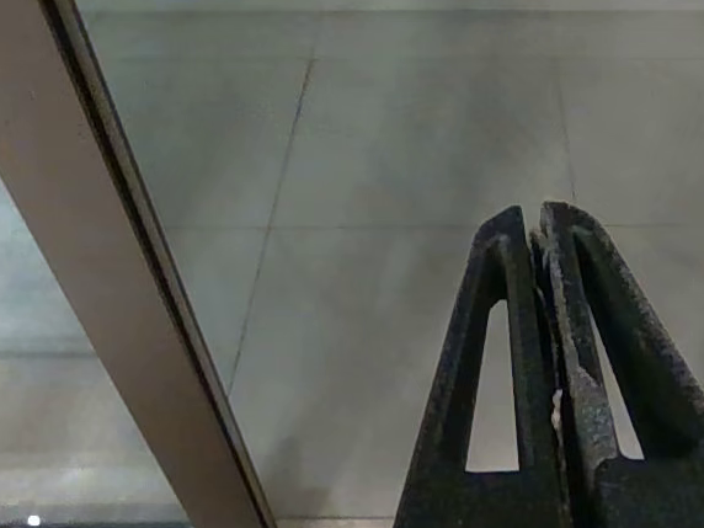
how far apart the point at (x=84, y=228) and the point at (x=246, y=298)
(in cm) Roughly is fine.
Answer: roughly 79 cm
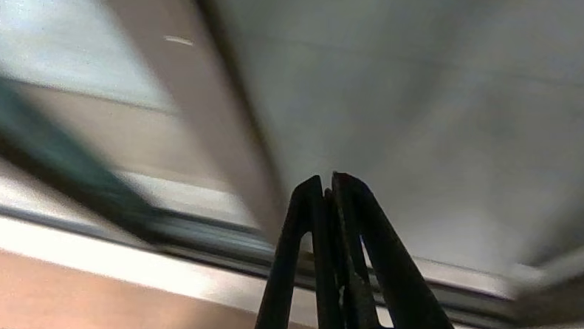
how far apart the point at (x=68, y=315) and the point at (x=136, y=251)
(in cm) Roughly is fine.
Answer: roughly 25 cm
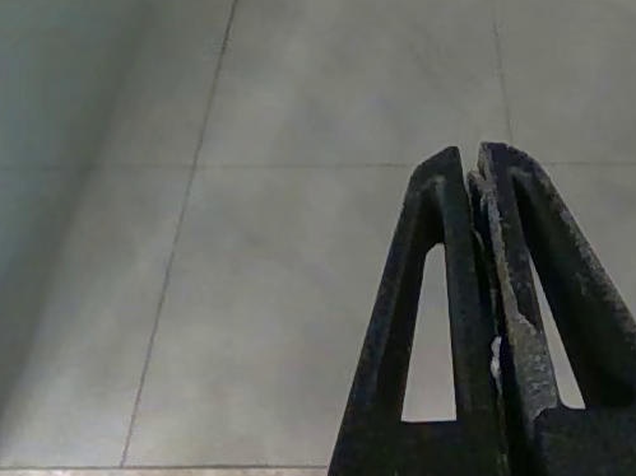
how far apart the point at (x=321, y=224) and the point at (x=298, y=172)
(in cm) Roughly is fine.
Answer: roughly 13 cm
